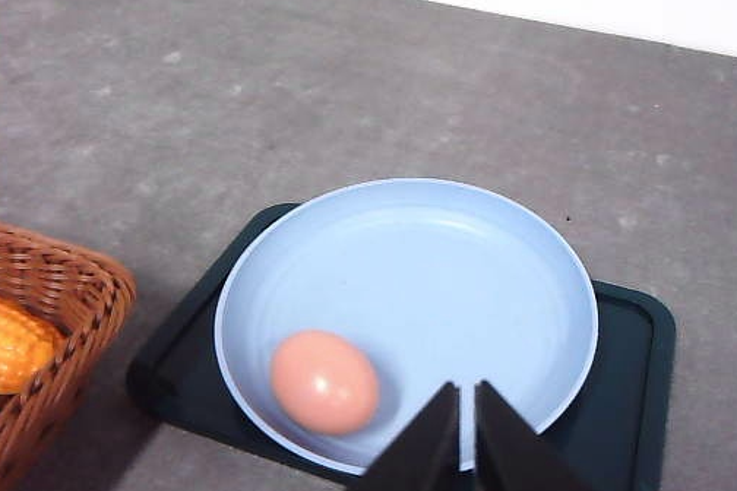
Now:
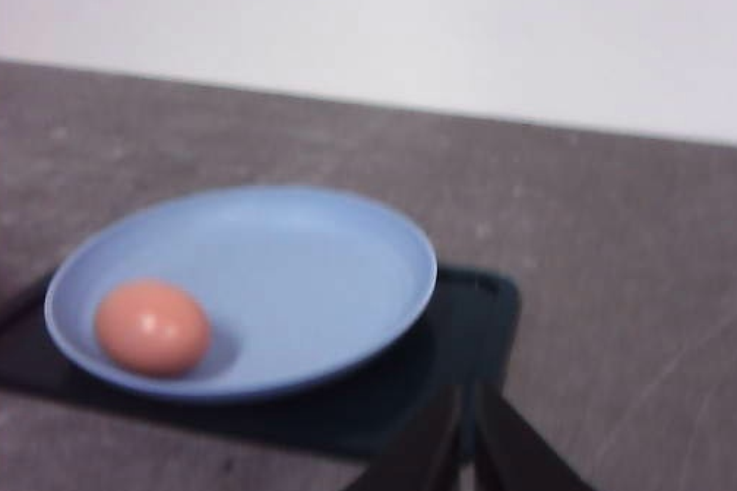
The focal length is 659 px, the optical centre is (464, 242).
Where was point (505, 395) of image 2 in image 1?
[667, 469]
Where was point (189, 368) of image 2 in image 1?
[359, 429]
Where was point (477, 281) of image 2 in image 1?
[630, 304]
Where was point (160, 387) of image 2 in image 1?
[344, 470]
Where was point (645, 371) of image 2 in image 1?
out of view
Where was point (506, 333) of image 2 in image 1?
[667, 385]
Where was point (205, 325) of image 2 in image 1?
[374, 381]
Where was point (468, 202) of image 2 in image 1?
[609, 176]
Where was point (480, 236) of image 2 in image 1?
[625, 229]
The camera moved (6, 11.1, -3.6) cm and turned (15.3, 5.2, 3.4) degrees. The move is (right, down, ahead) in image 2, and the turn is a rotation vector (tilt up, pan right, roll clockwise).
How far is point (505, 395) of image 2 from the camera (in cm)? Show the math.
Same point in image 1: (667, 469)
Lens distortion: small
With the camera's turn undone = (667, 469) rotated by (-15.3, -5.2, -3.4) degrees = (646, 669)
Disparity in y = 669 - 395 = 274 px
Pixels from centre = 669 - 242 = 427 px
Depth = (focal length * move down - pixels from centre * move ahead) / disparity = (659 * 11.1 - 427 * (-3.6)) / 274 = (7314.9 - (-1537.2)) / 274 = 8852.1 / 274 = 32.3 cm
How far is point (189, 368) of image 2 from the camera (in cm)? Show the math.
Same point in image 1: (359, 429)
Lens distortion: small
With the camera's turn undone = (359, 429) rotated by (-15.3, -5.2, -3.4) degrees = (298, 656)
Disparity in y = 656 - 368 = 288 px
Pixels from centre = 656 - 242 = 414 px
Depth = (focal length * move down - pixels from centre * move ahead) / disparity = (659 * 11.1 - 414 * (-3.6)) / 288 = (7314.9 - (-1490.4)) / 288 = 8805.3 / 288 = 30.6 cm
